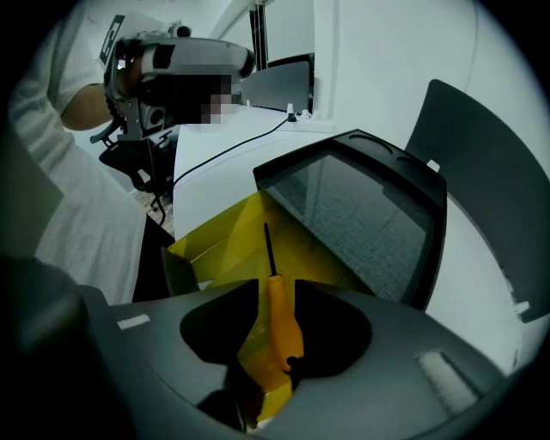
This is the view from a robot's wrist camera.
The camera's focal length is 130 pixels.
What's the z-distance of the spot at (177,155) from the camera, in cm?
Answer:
41.2
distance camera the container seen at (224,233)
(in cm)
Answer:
17.2
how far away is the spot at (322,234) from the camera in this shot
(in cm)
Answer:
11.1
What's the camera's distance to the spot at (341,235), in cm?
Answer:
10.8
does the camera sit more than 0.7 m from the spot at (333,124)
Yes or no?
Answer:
no
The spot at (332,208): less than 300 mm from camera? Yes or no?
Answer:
yes
